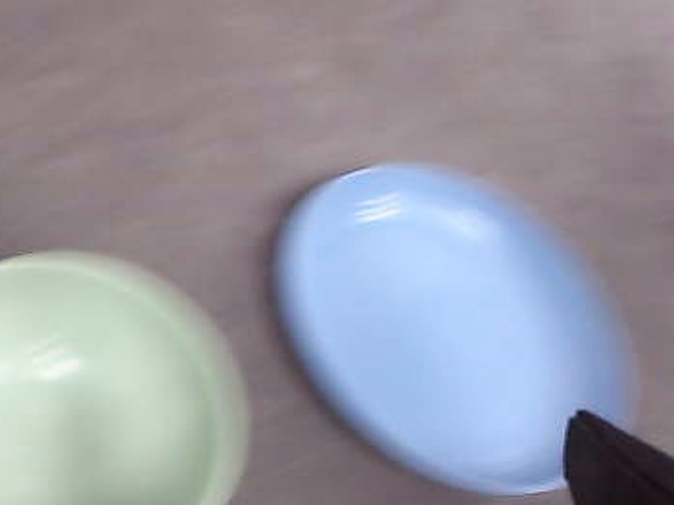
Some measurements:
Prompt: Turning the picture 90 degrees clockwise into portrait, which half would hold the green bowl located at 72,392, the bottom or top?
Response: top

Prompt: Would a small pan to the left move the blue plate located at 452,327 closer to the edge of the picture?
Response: yes

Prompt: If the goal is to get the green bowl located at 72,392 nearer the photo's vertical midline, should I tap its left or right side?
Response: left

